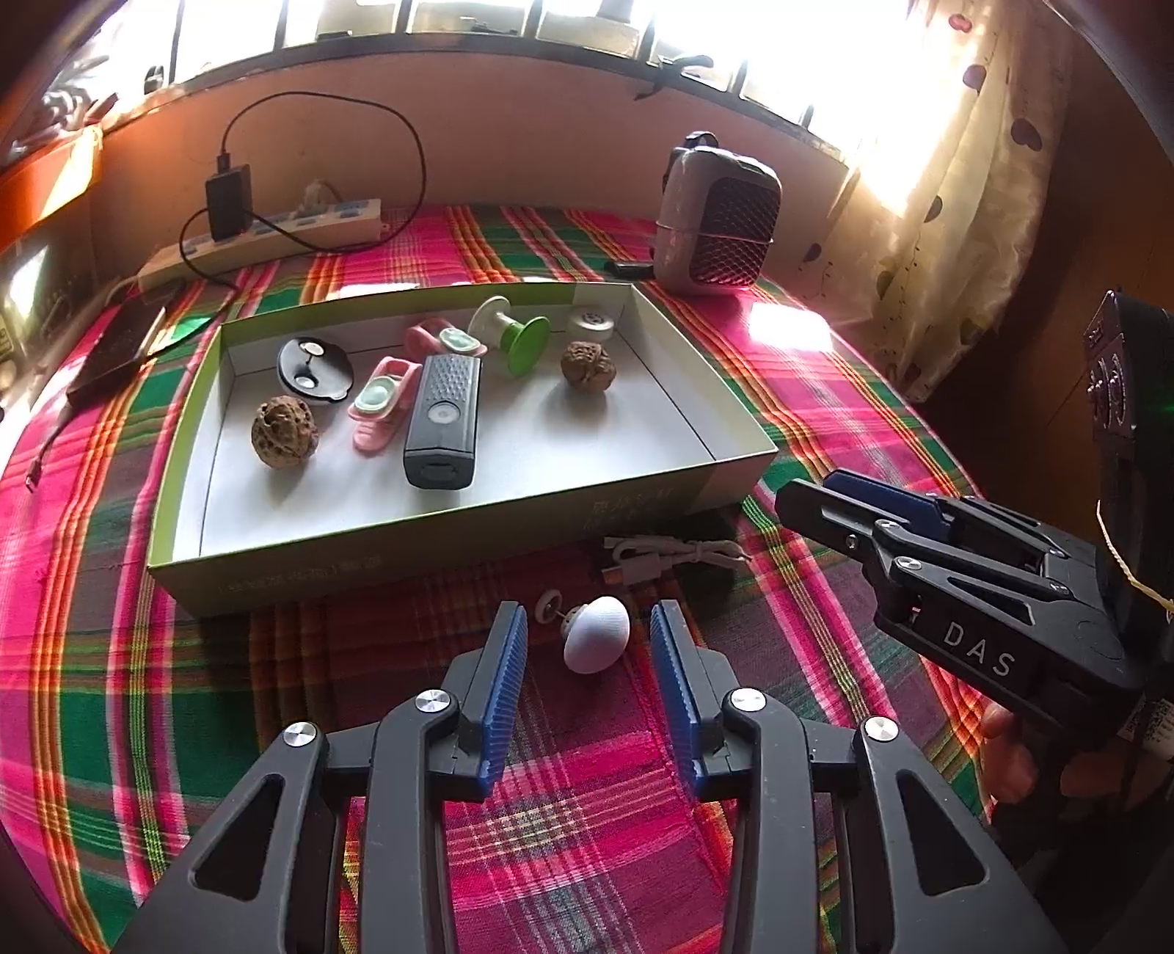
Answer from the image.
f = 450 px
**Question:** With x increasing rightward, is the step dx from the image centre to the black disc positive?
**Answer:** no

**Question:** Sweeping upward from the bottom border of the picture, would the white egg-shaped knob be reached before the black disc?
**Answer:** yes

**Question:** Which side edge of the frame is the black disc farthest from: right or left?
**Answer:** right

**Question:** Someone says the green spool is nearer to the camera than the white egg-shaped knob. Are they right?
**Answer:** no

